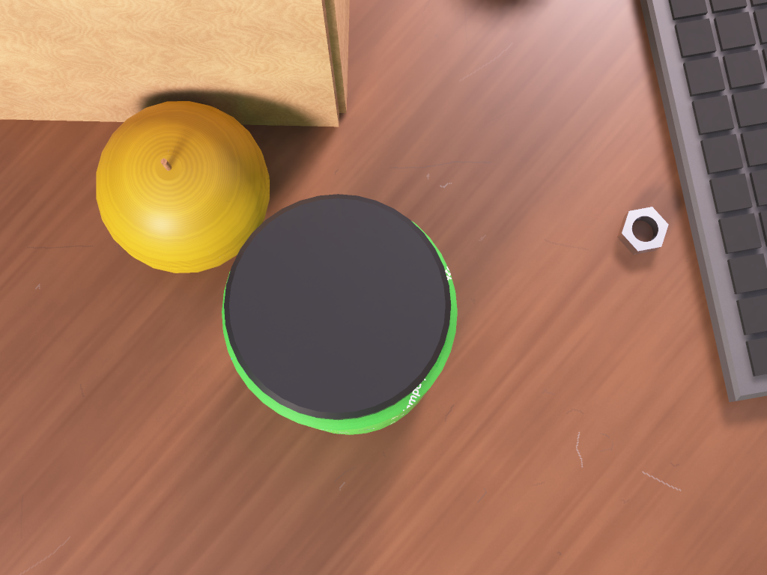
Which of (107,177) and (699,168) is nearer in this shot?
(107,177)

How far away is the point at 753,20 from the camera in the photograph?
0.523 metres

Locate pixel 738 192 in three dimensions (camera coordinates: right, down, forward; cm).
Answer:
(16.3, -4.4, 50.8)

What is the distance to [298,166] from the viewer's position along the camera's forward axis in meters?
0.527

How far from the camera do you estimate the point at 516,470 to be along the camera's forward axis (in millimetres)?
507

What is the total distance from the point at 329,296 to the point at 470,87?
202 millimetres

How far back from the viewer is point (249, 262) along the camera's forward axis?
36.8 cm

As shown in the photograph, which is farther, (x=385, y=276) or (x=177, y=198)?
(x=177, y=198)

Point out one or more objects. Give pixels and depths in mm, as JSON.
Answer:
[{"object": "nut", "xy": [651, 219], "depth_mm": 516}]

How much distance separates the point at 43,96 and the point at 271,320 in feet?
0.649

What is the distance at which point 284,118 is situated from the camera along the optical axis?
519mm

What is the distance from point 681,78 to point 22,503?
1.190ft

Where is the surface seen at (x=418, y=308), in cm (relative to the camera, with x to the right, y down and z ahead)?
(1.2, 0.7, 36.6)

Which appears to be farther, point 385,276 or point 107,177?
point 107,177

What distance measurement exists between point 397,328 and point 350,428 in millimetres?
41

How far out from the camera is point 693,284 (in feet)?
1.703

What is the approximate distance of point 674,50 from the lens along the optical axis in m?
0.521

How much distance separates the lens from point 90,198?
52.5 cm
